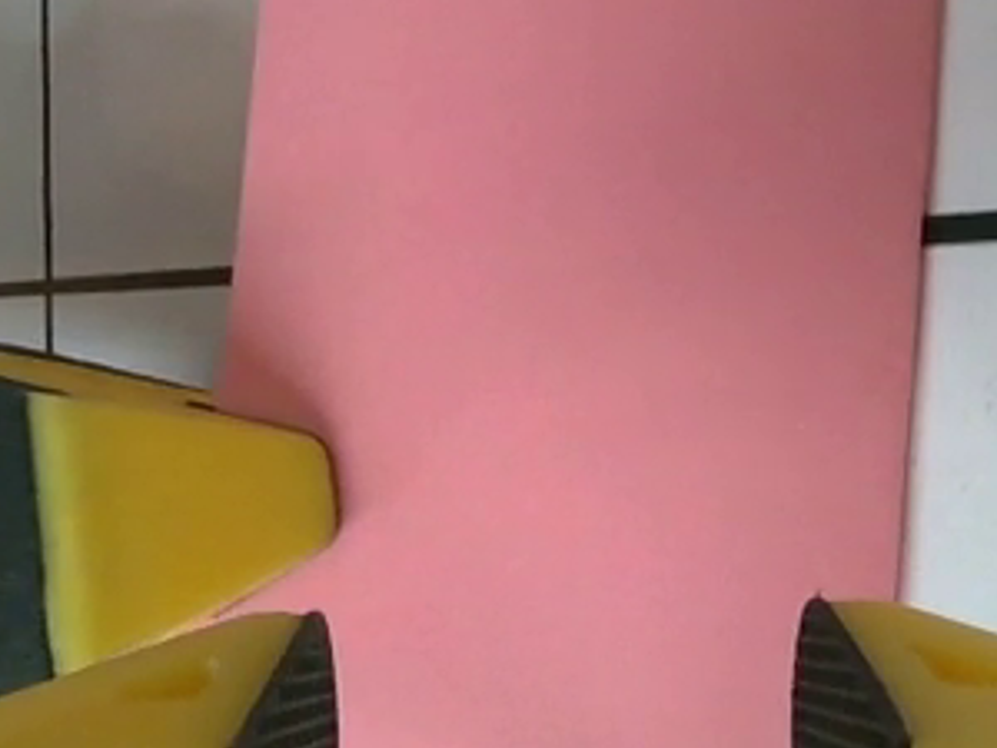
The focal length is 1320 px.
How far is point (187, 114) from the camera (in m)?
0.282
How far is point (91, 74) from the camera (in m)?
0.311
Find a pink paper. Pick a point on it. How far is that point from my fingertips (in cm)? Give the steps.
Where the fingertips would meet: pixel (566, 675), depth ≈ 9.3 cm
Pink paper: pixel (579, 267), depth ≈ 17.5 cm
Forward = object depth − fingertip depth = 17.5 − 9.3 = 8.2 cm
Right of the fingertips ≈ 0.4 cm
Down from the fingertips ≈ -2.4 cm
Distance = √(forward² + right² + down²) = √(8.2² + 0.4² + (-2.4)²) = 8.6 cm
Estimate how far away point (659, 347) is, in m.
0.172
